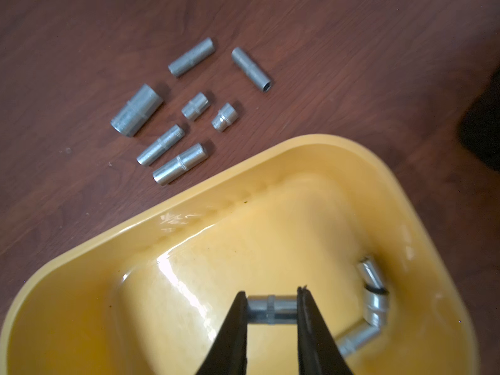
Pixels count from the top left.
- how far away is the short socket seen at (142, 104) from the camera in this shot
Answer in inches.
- 7.2 inches
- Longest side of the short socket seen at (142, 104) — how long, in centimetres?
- 4.4 centimetres
